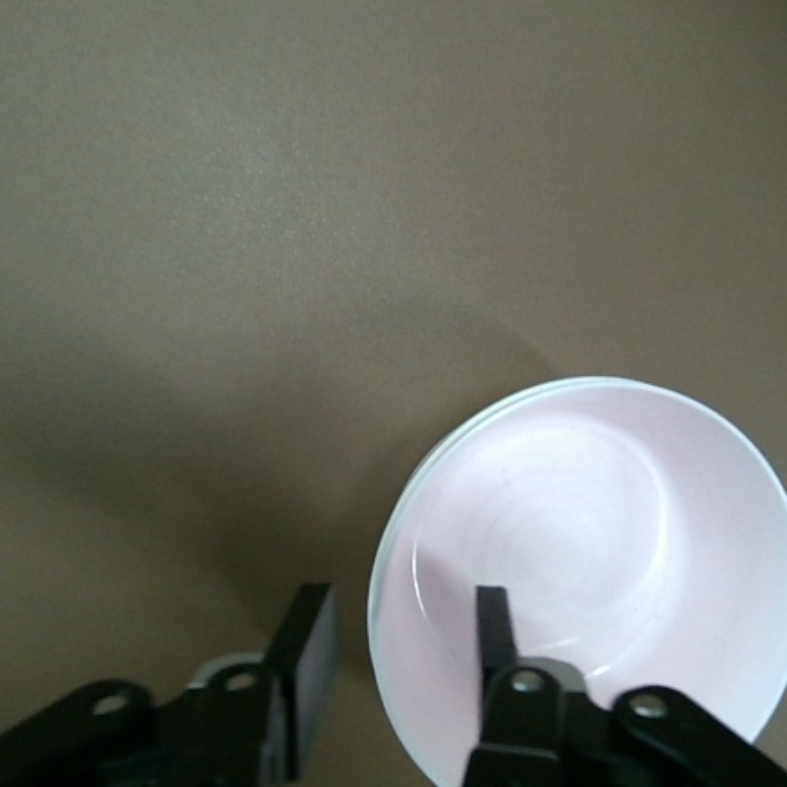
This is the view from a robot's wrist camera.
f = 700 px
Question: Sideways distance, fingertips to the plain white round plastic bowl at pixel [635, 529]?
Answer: Approximately 6.6 cm to the right.

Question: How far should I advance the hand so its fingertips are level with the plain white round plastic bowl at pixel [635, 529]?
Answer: 4.5 cm.

